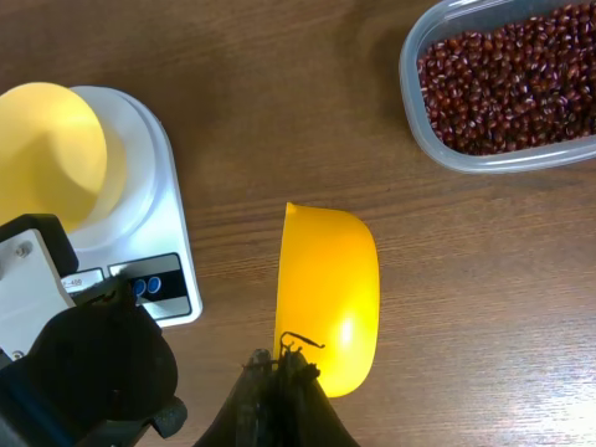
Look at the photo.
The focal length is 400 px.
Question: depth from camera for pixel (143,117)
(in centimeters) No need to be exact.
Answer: ~34 centimeters.

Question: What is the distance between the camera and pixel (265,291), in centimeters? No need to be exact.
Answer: ~35 centimeters.

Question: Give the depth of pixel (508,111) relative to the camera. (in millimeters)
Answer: ~287 millimeters.

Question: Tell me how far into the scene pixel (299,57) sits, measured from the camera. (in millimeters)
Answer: ~354 millimeters.

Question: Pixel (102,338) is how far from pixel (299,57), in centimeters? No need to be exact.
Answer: ~29 centimeters.

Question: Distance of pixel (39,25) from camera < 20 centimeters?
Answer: No.

